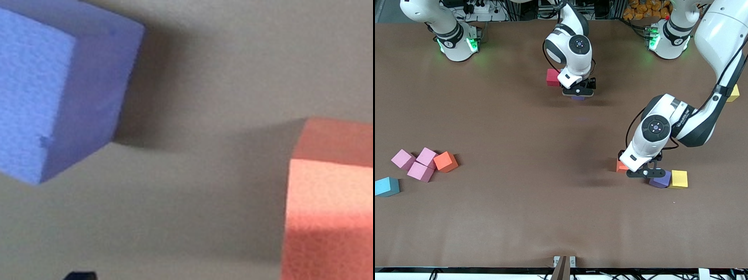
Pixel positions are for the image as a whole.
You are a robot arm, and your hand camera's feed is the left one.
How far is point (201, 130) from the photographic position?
0.257m

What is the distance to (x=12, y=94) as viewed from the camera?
210 mm

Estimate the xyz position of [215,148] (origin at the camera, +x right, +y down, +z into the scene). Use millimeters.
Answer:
(14, 4, 257)

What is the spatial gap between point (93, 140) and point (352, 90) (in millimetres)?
114

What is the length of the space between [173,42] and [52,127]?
0.070 metres

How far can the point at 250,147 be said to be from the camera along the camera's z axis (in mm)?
251

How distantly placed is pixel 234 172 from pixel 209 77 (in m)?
0.045

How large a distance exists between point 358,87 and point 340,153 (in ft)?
0.170

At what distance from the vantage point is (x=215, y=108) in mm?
252

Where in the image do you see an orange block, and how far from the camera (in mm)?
(372, 228), 180 mm

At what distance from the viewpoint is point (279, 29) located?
0.233m

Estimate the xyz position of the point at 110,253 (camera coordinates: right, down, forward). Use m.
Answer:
(-0.036, 0.055, 0.288)

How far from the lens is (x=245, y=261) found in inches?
10.47

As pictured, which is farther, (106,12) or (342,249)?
(106,12)

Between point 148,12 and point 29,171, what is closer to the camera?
point 29,171

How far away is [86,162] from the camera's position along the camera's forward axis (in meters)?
0.279

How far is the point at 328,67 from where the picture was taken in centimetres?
23.1

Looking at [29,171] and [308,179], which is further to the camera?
[29,171]
